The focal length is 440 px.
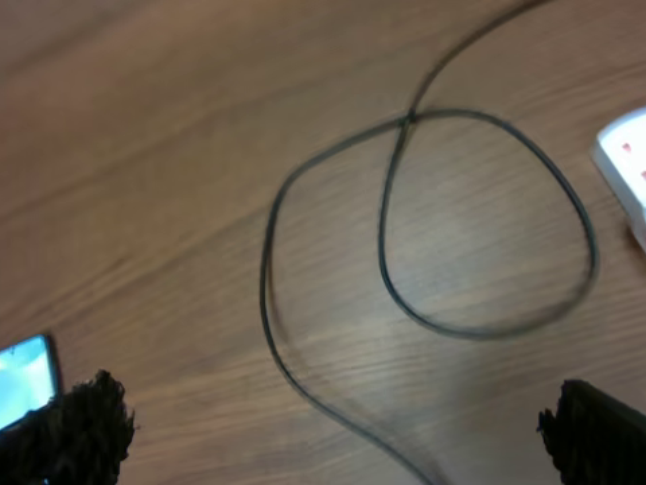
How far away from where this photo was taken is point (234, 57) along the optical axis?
410mm

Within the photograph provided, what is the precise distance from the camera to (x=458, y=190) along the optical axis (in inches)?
13.01

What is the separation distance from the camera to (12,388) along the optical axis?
0.408 meters

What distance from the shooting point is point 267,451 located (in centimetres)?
34.0

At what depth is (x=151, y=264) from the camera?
1.307ft

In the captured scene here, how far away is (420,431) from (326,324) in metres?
0.104

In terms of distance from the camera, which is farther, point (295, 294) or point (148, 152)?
point (148, 152)

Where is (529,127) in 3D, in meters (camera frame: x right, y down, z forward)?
(0.157, -0.088, 0.323)

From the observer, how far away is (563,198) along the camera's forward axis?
1.007 ft

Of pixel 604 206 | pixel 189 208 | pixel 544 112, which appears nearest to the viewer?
pixel 604 206

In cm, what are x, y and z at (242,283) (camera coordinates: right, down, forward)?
(-6.6, 3.4, 37.0)

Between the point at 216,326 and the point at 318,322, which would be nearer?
the point at 318,322

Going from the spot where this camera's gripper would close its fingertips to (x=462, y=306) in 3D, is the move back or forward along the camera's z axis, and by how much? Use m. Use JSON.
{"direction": "forward", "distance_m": 0.221}

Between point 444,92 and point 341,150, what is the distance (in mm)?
96

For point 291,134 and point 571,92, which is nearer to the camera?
point 571,92

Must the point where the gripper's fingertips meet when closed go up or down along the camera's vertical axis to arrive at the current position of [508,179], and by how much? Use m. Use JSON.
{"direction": "up", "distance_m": 0.081}

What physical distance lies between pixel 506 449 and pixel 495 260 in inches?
5.14

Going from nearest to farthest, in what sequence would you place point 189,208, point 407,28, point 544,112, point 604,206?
point 604,206, point 544,112, point 407,28, point 189,208

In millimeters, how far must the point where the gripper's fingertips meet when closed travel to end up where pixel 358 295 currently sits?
246

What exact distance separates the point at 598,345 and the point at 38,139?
540 millimetres

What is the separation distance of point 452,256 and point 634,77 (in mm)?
188

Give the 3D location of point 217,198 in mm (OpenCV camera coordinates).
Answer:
(-92, -38, 390)

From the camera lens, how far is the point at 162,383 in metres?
0.376

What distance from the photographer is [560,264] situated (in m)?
0.300

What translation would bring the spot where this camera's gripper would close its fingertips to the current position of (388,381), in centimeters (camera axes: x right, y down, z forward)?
(4.3, 6.9, 22.7)

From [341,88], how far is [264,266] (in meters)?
0.165

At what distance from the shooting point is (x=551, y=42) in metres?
0.328
